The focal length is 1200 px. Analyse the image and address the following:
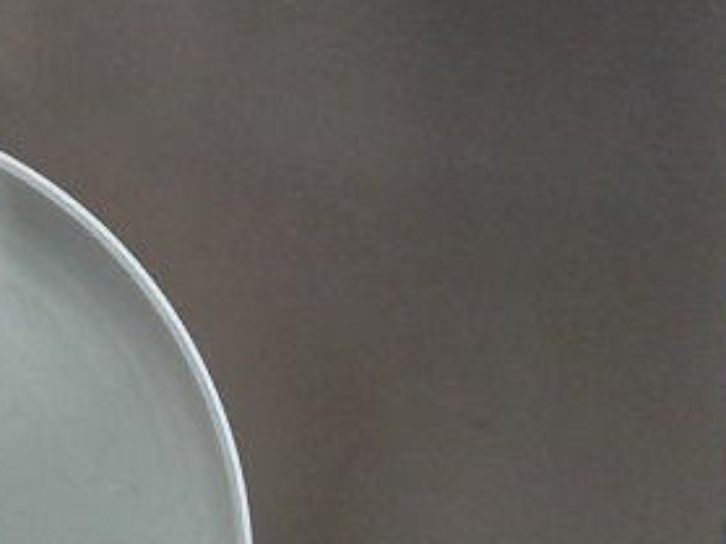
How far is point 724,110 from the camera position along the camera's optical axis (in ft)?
0.936

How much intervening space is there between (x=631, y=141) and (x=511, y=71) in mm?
32

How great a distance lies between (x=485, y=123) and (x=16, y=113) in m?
0.113

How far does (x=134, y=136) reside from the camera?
0.286m

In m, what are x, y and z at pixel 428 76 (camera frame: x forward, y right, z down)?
(0.284, 0.015, -0.046)

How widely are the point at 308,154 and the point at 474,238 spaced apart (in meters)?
0.044

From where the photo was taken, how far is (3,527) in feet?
0.943

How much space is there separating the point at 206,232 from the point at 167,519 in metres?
0.068

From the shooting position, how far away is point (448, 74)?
284mm

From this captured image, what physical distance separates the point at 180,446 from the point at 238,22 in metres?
0.101

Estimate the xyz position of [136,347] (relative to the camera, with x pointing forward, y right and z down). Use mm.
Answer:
(276, -52, 18)

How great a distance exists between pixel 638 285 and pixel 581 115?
0.042 metres

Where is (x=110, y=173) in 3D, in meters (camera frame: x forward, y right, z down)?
(0.287, -0.061, -0.024)

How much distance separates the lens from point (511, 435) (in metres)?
0.291

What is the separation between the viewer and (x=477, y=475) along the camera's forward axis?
29.2 cm

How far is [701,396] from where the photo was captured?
0.953 ft

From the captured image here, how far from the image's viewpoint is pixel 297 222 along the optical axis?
28.7cm

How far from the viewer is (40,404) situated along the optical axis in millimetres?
283
